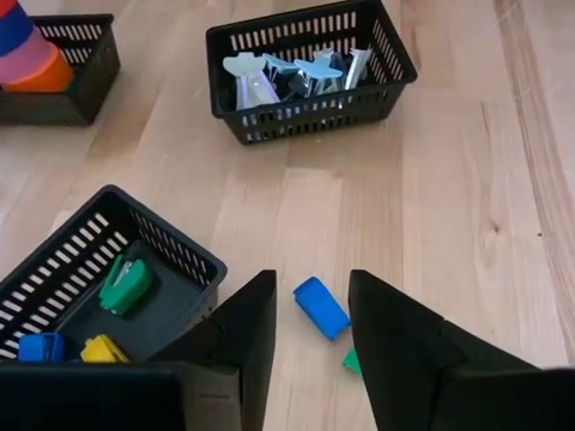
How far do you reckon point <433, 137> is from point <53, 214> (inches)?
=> 12.9 in
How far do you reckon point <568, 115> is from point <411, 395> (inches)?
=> 14.1 in
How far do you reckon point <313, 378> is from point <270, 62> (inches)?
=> 9.6 in
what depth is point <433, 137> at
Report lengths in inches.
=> 13.0 in
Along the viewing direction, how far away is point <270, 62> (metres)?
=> 0.322 m
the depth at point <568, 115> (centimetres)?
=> 33.0 cm
